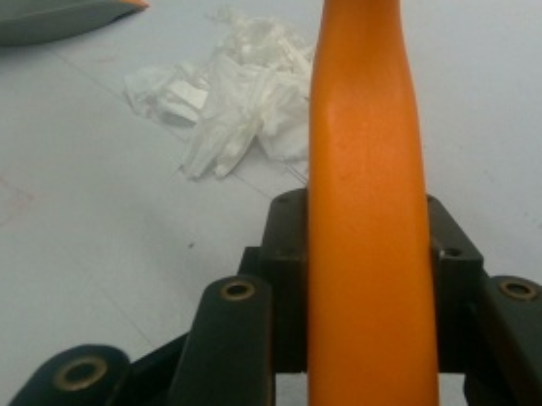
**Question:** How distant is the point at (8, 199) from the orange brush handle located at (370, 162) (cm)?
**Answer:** About 25.2 centimeters apart.

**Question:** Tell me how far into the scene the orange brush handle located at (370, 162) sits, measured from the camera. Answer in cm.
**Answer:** That's 8.1 centimeters.

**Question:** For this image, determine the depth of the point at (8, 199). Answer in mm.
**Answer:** Close to 265 millimeters.

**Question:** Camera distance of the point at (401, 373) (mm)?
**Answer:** 67 millimeters from the camera.

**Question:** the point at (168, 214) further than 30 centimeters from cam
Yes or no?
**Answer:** no

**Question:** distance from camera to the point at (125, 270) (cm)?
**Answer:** It's roughly 22.1 centimeters from the lens.

